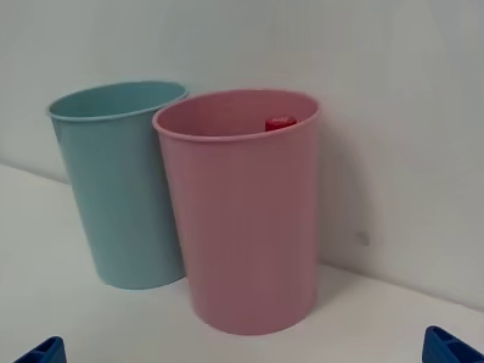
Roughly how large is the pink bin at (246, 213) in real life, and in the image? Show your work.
Physical size ~ 26.3 cm
Opposite edges: (236, 90), (236, 333)
Size in the image = 333 - 90 = 243 px
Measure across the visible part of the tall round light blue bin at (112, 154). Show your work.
Physical size ~ 26.0 cm
Opposite edges: (117, 84), (117, 286)
Size in the image = 286 - 84 = 202 px
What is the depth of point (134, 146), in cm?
50.1
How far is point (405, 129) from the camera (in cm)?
47.3
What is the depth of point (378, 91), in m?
0.474
